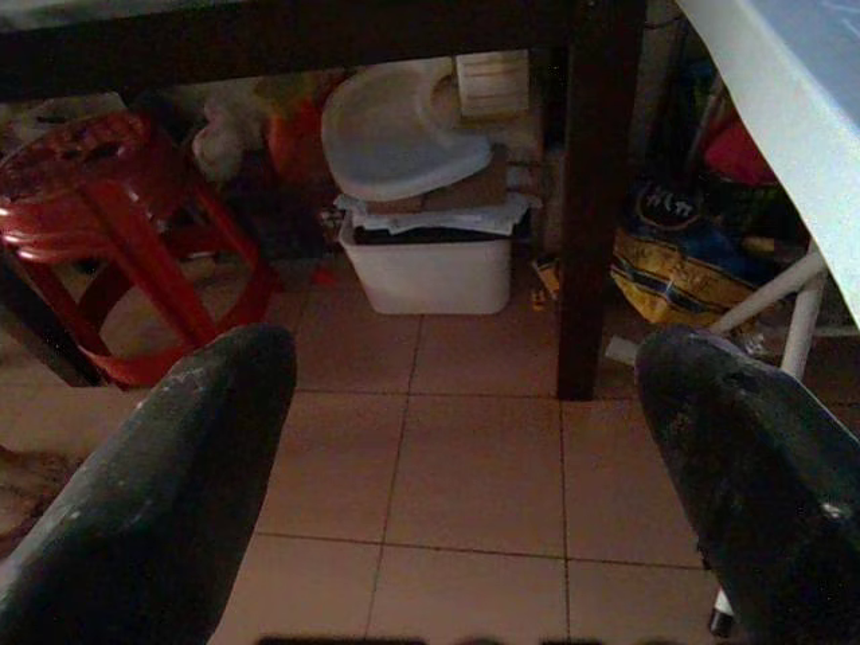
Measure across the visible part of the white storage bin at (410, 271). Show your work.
Physical size: about 29.4 cm
Opposite edges: (352, 263), (509, 285)
Size in pixels = sqrt((509 - 352)^2 + (285 - 263)^2) = 159 px
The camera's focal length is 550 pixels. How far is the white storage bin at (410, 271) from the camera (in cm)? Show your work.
Distance = focal length * physical size / size in pixels = 550 * 29.4 / 159 = 101.7 cm
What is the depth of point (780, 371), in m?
0.08
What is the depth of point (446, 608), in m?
0.77
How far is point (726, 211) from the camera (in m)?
0.90
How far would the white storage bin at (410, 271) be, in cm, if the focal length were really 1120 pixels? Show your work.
Distance = focal length * physical size / size in pixels = 1120 * 29.4 / 159 = 207.1 cm
